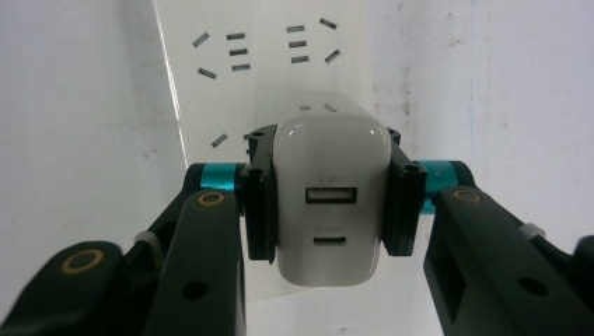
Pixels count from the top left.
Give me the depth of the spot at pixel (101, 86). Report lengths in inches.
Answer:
It's about 5.9 inches away.
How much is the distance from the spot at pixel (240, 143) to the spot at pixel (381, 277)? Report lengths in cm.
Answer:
About 11.7 centimeters apart.
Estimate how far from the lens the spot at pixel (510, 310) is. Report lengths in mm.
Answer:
Maybe 46 millimeters.
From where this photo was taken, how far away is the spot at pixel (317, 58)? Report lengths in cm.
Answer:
About 13.1 centimeters from the camera.
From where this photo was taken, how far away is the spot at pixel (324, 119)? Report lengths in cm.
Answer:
It's 8.4 centimeters away.
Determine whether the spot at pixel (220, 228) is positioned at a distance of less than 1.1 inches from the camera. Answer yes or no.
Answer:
no
